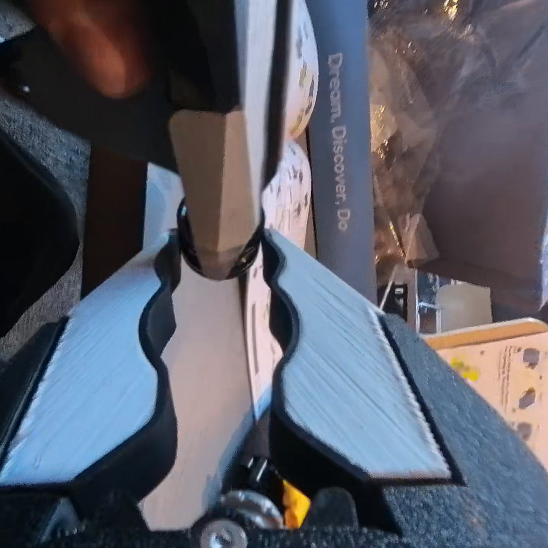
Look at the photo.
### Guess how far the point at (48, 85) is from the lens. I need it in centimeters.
9.4cm

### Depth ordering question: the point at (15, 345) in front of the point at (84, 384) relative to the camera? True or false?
false

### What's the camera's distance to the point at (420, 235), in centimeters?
50.4cm

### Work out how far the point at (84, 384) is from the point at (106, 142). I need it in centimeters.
6.0cm

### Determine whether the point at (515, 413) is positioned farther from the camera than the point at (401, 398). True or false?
true

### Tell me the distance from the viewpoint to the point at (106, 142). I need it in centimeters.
10.0cm

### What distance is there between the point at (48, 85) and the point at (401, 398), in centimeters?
10.4cm

